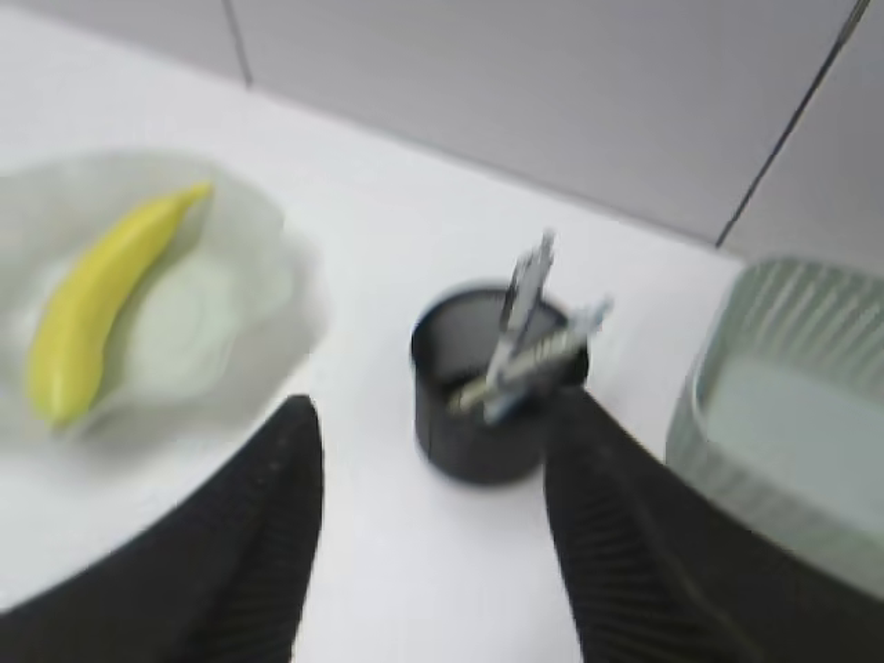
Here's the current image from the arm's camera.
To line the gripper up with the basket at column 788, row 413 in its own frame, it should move 20.4 cm right and 14.4 cm down.
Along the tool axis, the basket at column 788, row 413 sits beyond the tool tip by 22.5 cm.
